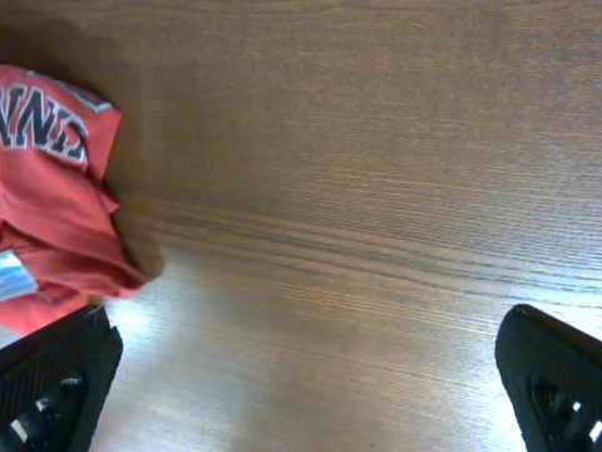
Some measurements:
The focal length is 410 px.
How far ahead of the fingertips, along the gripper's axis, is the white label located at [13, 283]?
8.5 inches.
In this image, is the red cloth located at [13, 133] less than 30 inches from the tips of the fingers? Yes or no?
Yes.
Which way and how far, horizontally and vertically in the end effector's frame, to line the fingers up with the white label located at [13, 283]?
Left: 9.8 inches and down: 4.5 inches.
